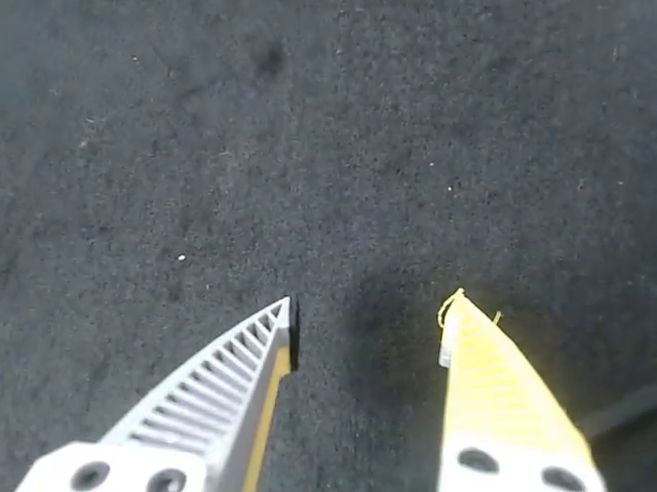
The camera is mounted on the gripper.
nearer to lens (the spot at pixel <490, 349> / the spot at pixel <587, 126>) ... the spot at pixel <490, 349>
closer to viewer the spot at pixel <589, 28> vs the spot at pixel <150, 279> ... the spot at pixel <589, 28>
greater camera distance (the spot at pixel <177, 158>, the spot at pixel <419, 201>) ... the spot at pixel <177, 158>
